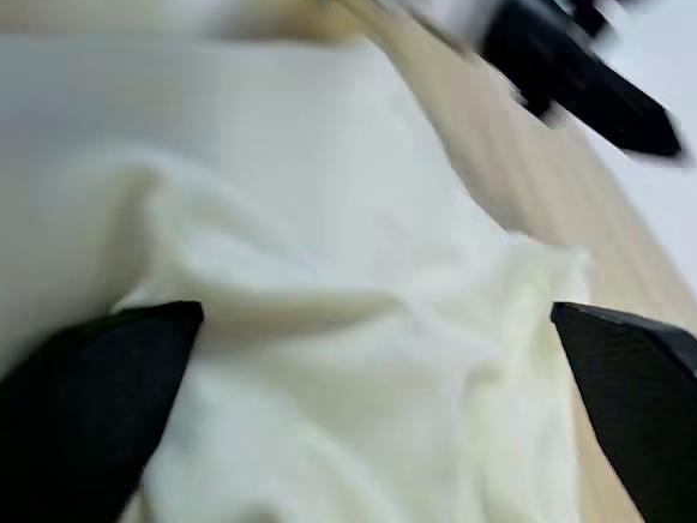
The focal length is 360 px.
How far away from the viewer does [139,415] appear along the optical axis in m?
0.07

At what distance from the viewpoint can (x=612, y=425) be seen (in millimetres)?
73

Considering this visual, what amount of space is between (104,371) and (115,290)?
0.095 ft

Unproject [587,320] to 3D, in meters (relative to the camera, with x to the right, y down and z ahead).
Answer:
(0.055, 0.014, 0.083)

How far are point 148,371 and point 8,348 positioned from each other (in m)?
0.03

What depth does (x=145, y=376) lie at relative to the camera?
0.07m

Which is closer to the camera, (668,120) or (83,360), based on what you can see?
(83,360)

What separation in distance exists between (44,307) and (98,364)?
1.43 inches

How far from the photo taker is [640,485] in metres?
0.06

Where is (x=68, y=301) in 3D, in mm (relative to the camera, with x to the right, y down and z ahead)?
(-65, 9, 84)

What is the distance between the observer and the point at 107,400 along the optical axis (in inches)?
2.44

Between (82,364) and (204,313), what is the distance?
0.099 feet

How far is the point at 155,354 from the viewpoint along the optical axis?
0.07 metres

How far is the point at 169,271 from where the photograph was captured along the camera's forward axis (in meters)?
0.09

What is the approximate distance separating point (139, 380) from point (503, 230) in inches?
11.17

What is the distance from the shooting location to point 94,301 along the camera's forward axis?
0.275 feet

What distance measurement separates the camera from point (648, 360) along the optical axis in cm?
6.3

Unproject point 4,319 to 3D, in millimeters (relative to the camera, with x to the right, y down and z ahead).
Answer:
(-76, 13, 79)

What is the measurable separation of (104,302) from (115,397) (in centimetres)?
2.8

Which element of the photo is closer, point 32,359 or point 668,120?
point 32,359
